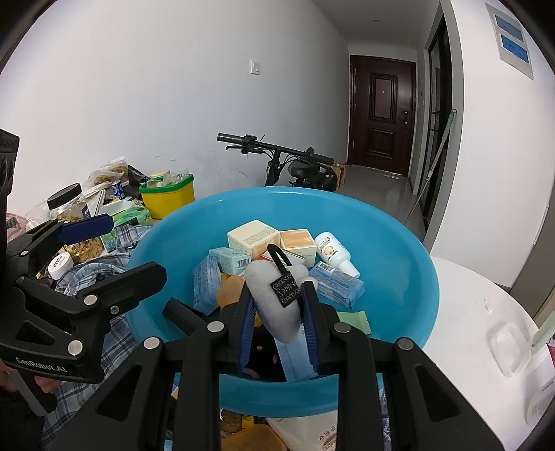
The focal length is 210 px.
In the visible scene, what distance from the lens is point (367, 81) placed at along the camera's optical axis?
280.4 centimetres

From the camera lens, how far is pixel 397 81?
8.280 ft

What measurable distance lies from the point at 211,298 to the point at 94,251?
34.1 cm

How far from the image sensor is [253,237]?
299mm

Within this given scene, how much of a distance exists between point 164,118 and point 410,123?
3732 millimetres

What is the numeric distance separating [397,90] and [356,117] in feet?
3.219

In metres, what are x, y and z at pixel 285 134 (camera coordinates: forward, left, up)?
(1.588, -0.072, 0.773)

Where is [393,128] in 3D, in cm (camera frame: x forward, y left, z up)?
(301.0, -204.2, 179.1)

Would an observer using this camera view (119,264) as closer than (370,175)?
Yes

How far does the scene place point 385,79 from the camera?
2627mm

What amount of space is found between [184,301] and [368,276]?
0.250 metres

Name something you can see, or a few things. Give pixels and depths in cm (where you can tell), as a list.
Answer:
- big blue basin [399,264]: 22.7 cm
- white table [479,312]
- white bottle [333,252]: 30.8 cm
- grey plush pouch [274,305]: 9.7 cm

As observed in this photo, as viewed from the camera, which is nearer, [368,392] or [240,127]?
[368,392]

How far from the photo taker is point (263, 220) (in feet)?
1.198

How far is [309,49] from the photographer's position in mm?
1495

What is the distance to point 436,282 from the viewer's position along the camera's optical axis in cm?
16.0

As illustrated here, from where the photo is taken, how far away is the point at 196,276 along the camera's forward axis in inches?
10.42
